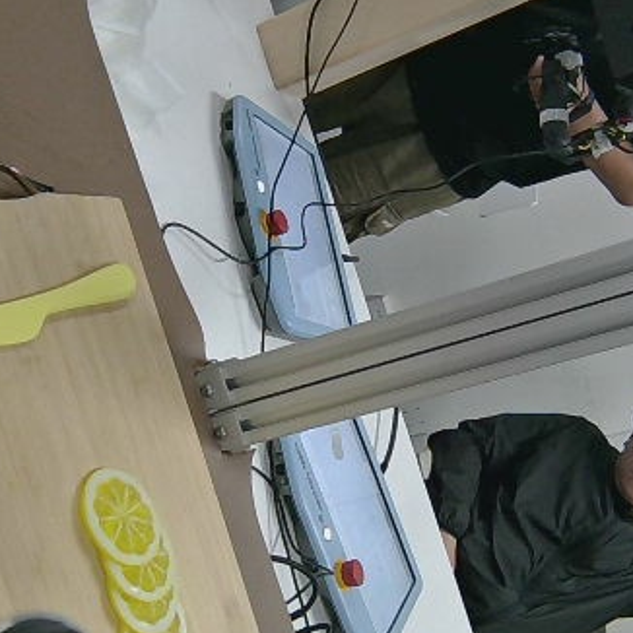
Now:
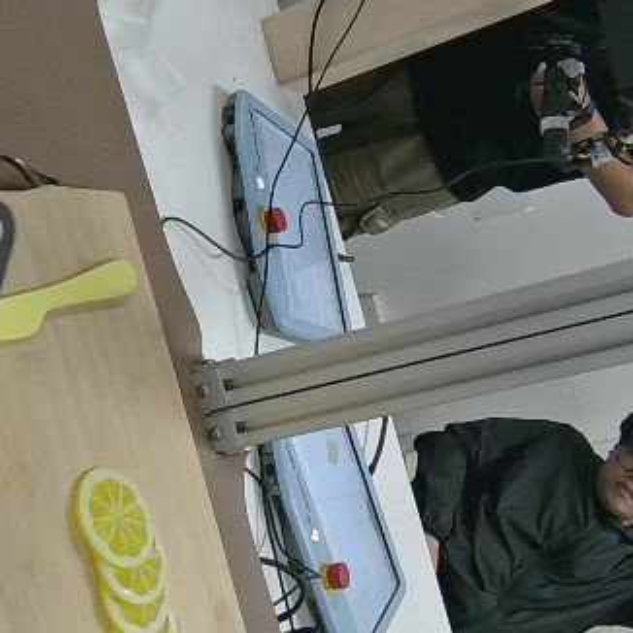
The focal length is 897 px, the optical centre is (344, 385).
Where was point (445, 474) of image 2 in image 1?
[460, 472]
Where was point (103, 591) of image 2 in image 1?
[112, 588]
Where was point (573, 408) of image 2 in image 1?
[586, 401]
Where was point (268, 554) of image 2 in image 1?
[281, 552]
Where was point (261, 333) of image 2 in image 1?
[266, 334]
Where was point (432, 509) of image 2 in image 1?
[447, 507]
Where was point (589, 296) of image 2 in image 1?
[583, 280]
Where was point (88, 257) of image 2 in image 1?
[86, 262]
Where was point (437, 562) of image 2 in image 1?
[455, 559]
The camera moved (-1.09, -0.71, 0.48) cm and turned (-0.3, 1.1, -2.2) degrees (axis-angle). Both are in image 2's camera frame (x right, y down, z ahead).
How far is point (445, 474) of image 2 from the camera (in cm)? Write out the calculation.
Same point in image 1: (460, 472)
Lens distortion: small
Corrected for the turn = (460, 472) rotated by (0.3, -1.1, 2.2) degrees = (439, 471)
Parallax in x = 439 − 445 = -6 px, too small to triangulate
Estimated depth ≈ 178.6 cm
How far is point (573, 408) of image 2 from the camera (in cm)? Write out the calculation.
Same point in image 1: (586, 401)
Lens distortion: small
Corrected for the turn = (586, 401) rotated by (0.3, -1.1, 2.2) degrees = (567, 405)
Parallax in x = 567 − 573 = -6 px, too small to triangulate
Estimated depth ≈ 250.6 cm
